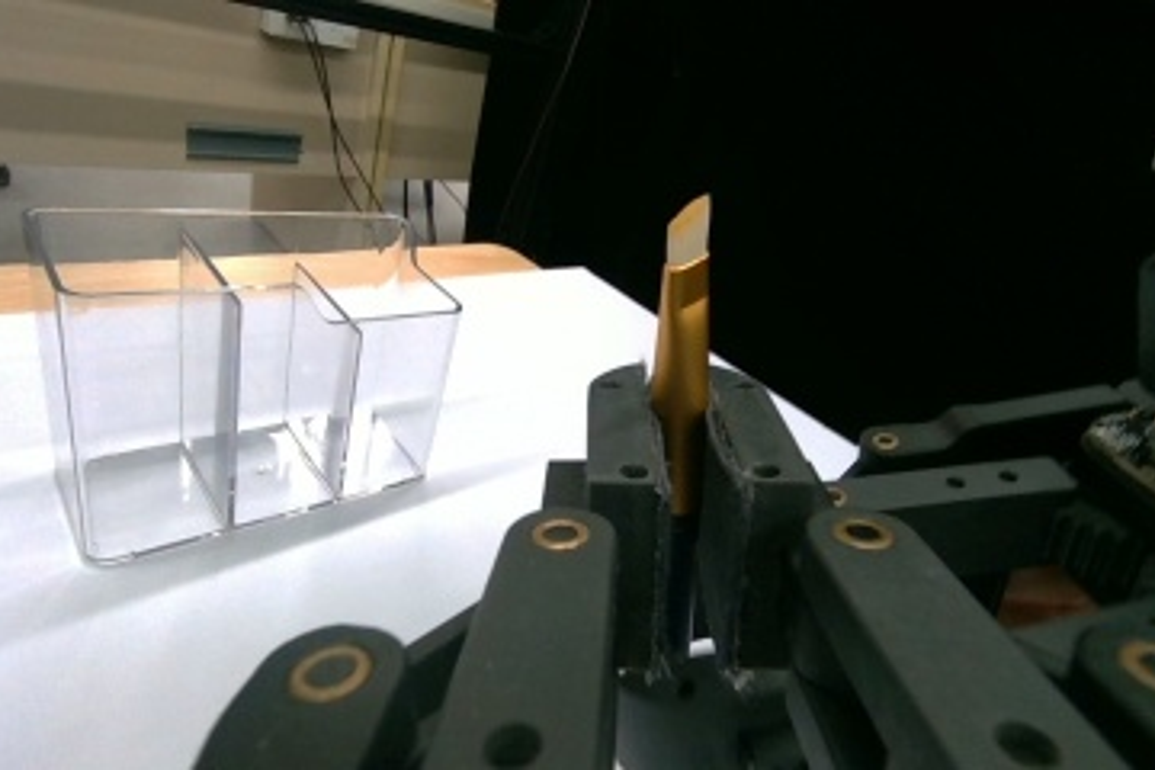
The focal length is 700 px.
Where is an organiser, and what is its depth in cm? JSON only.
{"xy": [248, 328], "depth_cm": 21.7}
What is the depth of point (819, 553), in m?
0.069
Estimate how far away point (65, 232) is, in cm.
21.8
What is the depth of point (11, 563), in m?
0.221
